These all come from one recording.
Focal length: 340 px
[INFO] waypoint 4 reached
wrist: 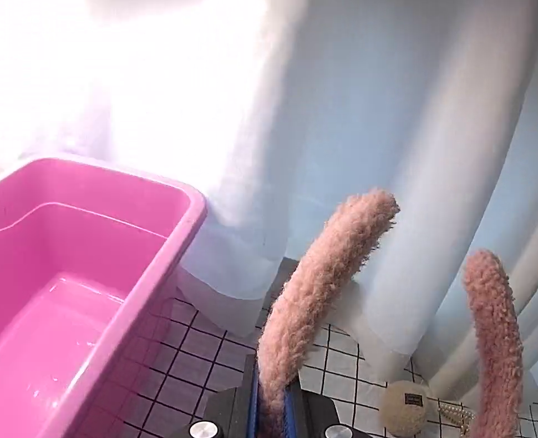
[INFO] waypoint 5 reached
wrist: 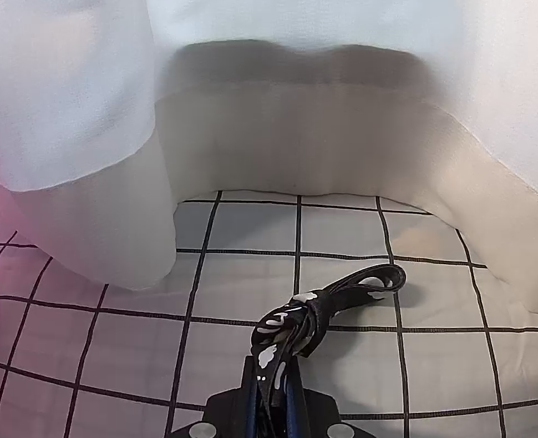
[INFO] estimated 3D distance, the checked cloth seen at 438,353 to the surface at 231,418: 106 mm
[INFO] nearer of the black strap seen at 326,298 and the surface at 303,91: The black strap seen at 326,298
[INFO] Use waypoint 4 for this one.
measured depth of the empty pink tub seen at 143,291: 219 mm
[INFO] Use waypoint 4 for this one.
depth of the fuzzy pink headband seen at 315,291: 100 mm
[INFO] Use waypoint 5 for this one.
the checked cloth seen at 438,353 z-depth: 135 mm
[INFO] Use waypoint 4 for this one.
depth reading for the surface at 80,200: 369 mm
